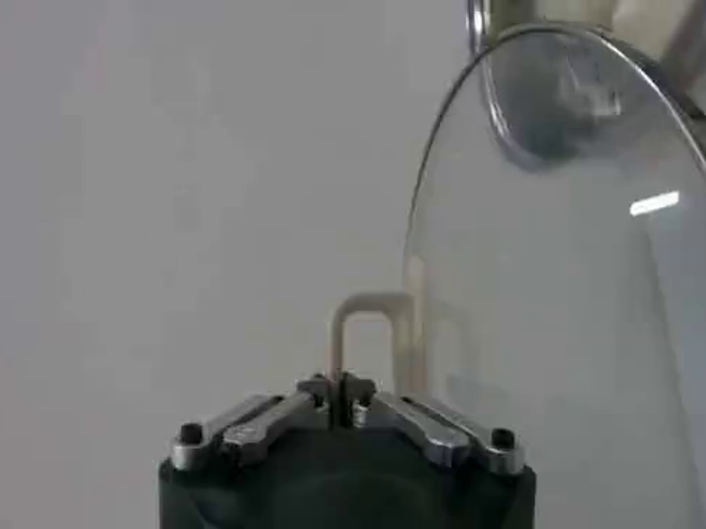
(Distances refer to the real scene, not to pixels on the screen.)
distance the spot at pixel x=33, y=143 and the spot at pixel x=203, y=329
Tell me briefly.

Looks like 30.5 cm.

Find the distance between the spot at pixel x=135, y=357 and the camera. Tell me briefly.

Close to 47.7 cm.

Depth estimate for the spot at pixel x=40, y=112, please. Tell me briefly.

The spot at pixel x=40, y=112 sits about 52.7 cm away.

